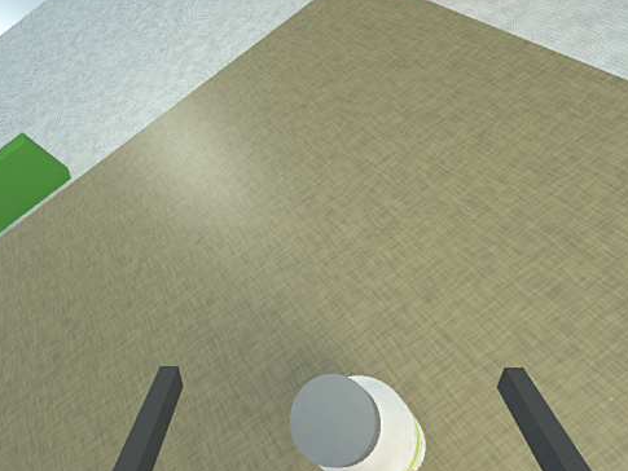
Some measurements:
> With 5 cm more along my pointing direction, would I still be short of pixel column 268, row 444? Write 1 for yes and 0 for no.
1
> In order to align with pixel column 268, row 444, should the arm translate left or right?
Left
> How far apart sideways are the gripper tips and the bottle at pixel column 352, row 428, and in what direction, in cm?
0.5 cm to the right
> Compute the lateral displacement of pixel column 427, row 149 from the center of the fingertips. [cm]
10.2 cm to the right
